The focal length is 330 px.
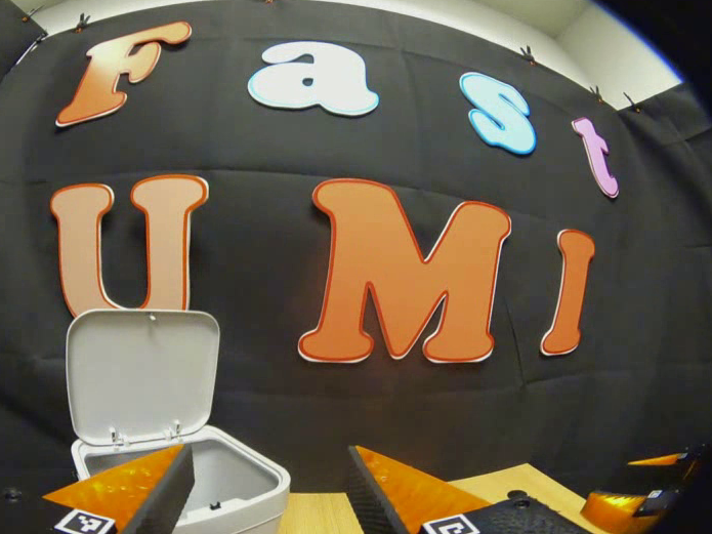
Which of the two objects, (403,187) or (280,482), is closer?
(280,482)

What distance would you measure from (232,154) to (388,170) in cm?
25.7

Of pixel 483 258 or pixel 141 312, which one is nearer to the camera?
pixel 141 312

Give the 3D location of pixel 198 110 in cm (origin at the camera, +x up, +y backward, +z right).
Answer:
(32.7, -47.3, -25.4)

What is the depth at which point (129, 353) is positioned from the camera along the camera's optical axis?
30.3cm

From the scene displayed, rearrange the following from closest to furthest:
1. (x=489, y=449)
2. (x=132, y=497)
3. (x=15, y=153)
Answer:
(x=132, y=497) < (x=15, y=153) < (x=489, y=449)

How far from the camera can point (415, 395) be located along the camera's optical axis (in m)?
0.548

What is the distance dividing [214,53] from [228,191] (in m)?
0.373

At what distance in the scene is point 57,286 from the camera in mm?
407

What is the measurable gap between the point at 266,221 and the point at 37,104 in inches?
25.69

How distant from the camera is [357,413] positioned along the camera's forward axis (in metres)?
0.527

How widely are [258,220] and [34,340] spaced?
1.663 feet

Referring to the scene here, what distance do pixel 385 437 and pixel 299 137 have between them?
0.622 m

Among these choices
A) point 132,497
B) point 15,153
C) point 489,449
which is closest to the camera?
point 132,497

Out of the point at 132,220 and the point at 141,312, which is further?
the point at 132,220

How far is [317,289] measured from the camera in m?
0.494

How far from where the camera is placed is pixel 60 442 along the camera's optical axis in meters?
0.400

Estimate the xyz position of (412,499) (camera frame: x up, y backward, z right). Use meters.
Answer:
(-0.087, -0.085, 0.026)

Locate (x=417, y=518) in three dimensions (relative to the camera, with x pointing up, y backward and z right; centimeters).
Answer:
(-8.5, -7.2, 2.7)

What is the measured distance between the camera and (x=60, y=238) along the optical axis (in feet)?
1.327

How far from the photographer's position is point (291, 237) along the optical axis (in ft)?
1.596

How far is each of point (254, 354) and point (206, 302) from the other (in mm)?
120

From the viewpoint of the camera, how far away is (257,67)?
501mm
